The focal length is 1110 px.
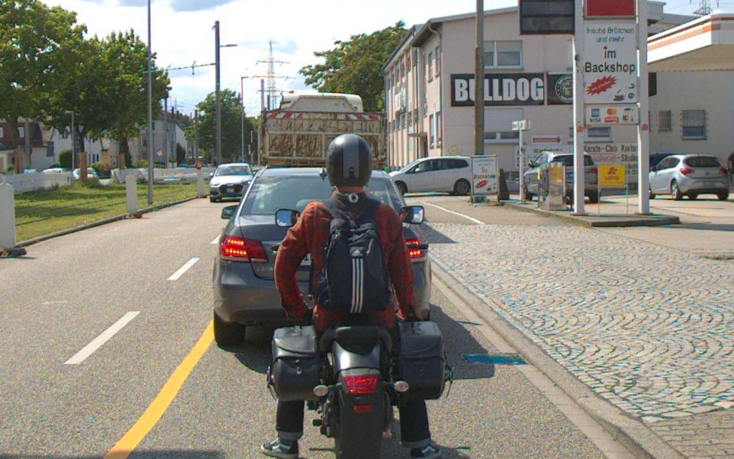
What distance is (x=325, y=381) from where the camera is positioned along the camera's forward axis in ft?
16.3

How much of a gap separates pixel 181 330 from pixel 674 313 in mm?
4711

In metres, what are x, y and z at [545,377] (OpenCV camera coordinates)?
(1.32, 1.04, 8.28)

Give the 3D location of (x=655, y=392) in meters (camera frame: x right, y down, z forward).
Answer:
(1.93, 1.04, 7.50)

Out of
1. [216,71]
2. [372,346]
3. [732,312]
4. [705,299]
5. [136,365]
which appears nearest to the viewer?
[372,346]

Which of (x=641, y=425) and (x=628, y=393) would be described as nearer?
(x=641, y=425)

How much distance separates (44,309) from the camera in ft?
39.2

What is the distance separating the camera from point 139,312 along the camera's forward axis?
1153 centimetres

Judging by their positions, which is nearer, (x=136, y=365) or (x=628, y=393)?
(x=628, y=393)

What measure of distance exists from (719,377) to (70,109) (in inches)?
2721

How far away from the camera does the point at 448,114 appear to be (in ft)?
165

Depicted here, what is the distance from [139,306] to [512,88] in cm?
3997

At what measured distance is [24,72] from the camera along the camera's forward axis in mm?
55357

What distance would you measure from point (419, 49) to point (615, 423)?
2130 inches

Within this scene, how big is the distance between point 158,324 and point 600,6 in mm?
18147

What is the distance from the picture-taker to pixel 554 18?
26092 millimetres

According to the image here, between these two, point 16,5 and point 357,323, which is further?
point 16,5

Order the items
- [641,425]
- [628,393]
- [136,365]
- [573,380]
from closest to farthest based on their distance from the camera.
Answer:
1. [641,425]
2. [628,393]
3. [573,380]
4. [136,365]

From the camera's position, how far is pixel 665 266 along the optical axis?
1506 centimetres

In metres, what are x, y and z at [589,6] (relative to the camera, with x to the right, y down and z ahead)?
(5.29, -5.03, 26.10)

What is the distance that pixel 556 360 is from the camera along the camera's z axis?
8.76m

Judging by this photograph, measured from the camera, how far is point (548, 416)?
6.93 meters

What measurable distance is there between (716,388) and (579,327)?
2.89m
